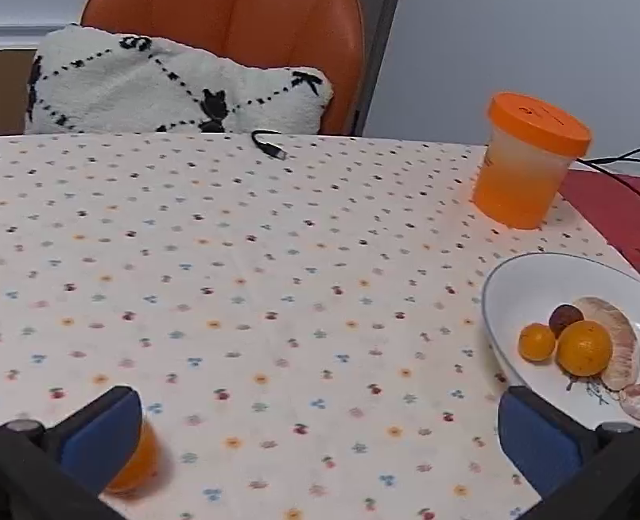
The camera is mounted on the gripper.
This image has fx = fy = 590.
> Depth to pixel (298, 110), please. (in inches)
34.2
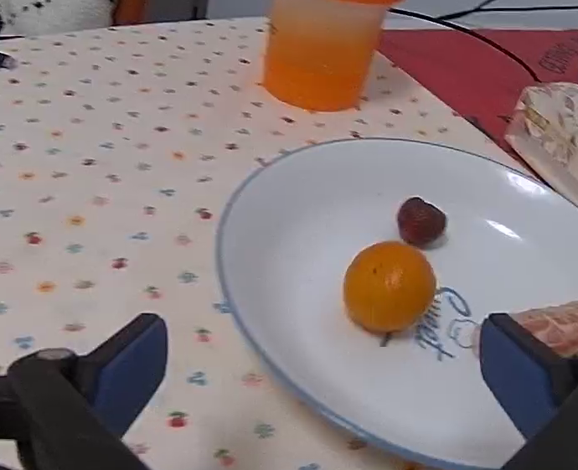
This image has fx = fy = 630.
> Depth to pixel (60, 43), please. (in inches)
18.0
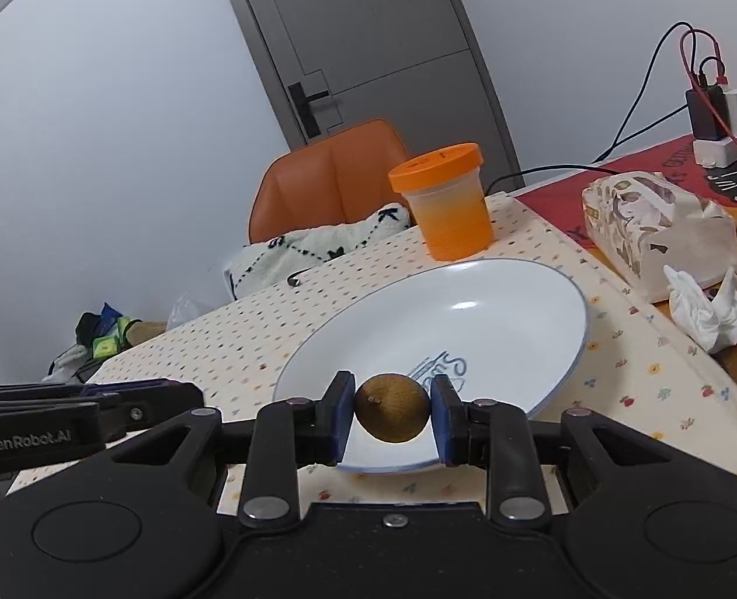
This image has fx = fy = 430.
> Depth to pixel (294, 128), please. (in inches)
64.9
